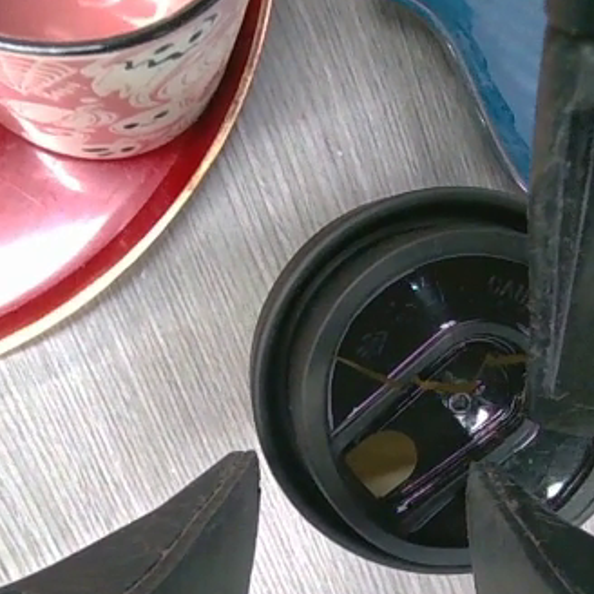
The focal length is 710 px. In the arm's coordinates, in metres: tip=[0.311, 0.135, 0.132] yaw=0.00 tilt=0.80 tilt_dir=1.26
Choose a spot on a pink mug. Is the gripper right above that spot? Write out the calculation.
Pink mug: pixel (93, 57)
Going straight down, the gripper lands at: (359, 477)
Error right in the picture ≈ -0.050 m
Error up in the picture ≈ 0.079 m
Picture right, in the arm's axes = (cos(yaw), sin(yaw)) = (cos(0.00), sin(0.00)) = (1.000, 0.000)
Picture up, in the arm's axes = (-sin(yaw), cos(yaw)) = (0.000, 1.000)
Move = error right * picture right + error up * picture up = -0.050 * (1.000, 0.000) + 0.079 * (0.000, 1.000) = (-0.050, 0.079) m
Goal = tip + move = (0.311, 0.135) + (-0.050, 0.079) = (0.261, 0.214) m
Length of the move = sqrt((-0.050)^2 + 0.079^2) = 0.093 m
Lined up (within 0.02 m)? 0.093 >= 0.02, so no
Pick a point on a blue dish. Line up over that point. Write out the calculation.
Blue dish: pixel (484, 8)
Going straight down, the gripper lands at: (359, 477)
Error right in the picture ≈ 0.071 m
Error up in the picture ≈ 0.138 m
Picture right, in the arm's axes = (cos(yaw), sin(yaw)) = (cos(0.00), sin(0.00)) = (1.000, 0.000)
Picture up, in the arm's axes = (-sin(yaw), cos(yaw)) = (0.000, 1.000)
Move = error right * picture right + error up * picture up = 0.071 * (1.000, 0.000) + 0.138 * (0.000, 1.000) = (0.071, 0.138) m
Goal = tip + move = (0.311, 0.135) + (0.071, 0.138) = (0.382, 0.273) m
Length of the move = sqrt(0.071^2 + 0.138^2) = 0.155 m
Lined up already (within 0.02 m)? 0.155 >= 0.02, so no
